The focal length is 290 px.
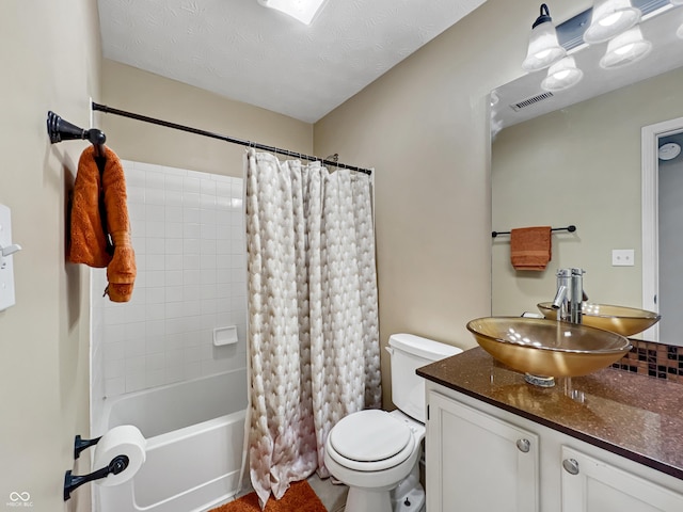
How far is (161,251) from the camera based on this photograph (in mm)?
2119

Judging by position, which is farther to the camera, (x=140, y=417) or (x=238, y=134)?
(x=238, y=134)

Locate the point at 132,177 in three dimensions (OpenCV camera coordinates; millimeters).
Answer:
(-1418, -533, 2002)

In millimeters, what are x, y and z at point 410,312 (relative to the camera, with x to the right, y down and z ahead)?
(444, 361, 1899)

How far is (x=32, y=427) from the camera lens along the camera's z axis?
17.1 inches

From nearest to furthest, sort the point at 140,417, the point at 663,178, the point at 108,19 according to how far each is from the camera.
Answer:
the point at 663,178, the point at 108,19, the point at 140,417

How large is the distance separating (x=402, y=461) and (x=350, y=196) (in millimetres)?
1507

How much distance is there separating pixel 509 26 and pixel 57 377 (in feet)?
6.88

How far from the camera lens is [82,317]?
39.5 inches

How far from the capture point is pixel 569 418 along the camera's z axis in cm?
76

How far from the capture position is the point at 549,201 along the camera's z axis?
4.20 feet

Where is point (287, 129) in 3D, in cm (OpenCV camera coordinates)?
(-48, -113, 263)

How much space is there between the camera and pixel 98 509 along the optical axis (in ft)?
4.36

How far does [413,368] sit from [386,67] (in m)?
1.93

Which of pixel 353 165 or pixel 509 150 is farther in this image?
pixel 353 165

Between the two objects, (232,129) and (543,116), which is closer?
(543,116)

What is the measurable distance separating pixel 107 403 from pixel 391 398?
1.85 meters

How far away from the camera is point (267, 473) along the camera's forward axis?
62.7 inches

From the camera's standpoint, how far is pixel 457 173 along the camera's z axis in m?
1.64

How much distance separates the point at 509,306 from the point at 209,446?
171cm

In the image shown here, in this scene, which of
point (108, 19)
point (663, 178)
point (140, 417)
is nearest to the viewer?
point (663, 178)

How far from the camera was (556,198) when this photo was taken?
1.25m

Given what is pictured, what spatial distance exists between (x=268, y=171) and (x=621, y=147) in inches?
60.9
